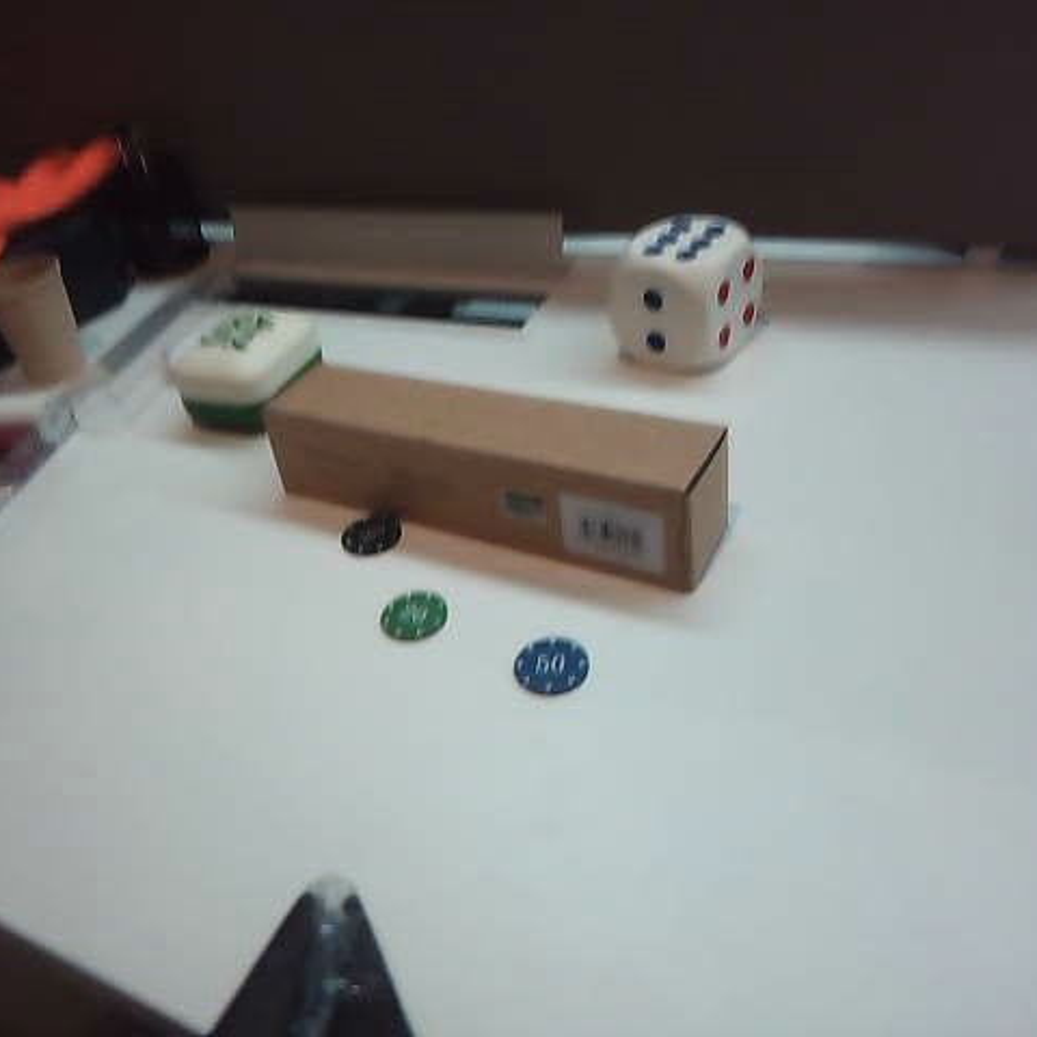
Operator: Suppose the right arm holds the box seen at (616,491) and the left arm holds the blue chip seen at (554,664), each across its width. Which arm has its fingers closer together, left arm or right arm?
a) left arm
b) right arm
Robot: a
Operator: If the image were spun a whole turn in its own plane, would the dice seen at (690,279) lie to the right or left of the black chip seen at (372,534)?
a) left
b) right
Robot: b
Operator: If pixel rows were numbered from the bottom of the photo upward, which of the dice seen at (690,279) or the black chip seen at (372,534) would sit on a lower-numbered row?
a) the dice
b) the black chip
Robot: b
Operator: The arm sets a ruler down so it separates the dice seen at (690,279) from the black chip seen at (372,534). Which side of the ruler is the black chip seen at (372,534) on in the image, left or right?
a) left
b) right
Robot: a
